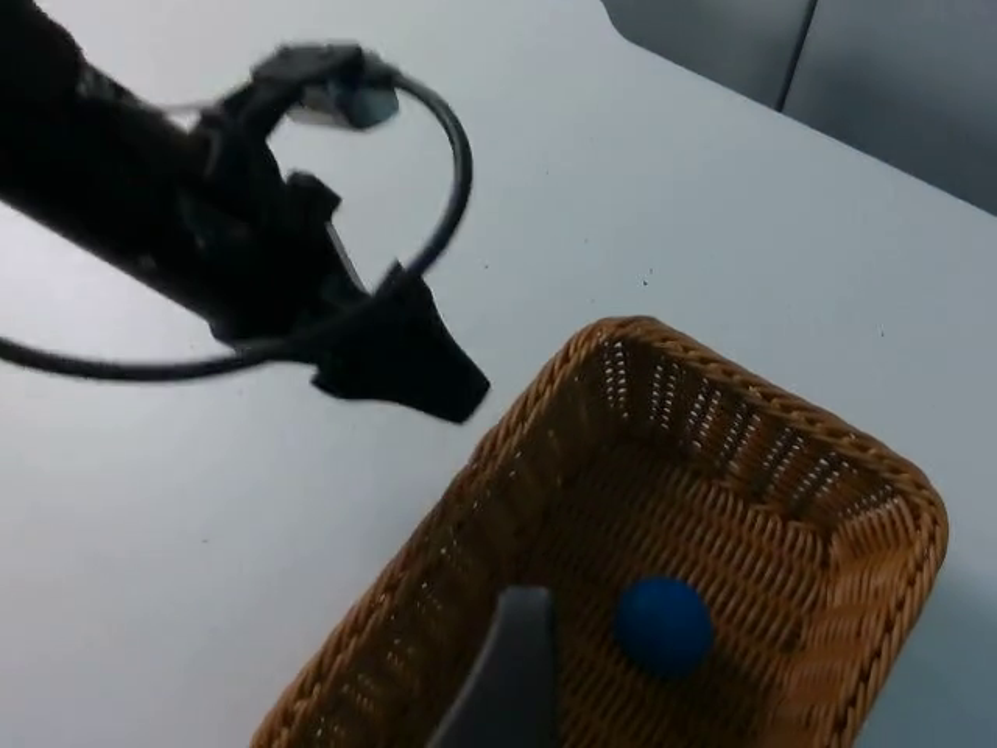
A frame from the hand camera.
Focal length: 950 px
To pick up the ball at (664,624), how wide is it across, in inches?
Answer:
Roughly 1.8 in.
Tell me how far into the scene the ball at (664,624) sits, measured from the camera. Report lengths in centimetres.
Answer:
Maybe 43.4 cm.
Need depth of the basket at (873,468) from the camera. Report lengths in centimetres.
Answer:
45.3 cm.
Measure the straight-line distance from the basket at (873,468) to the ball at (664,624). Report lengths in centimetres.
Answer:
It's about 12.5 cm.
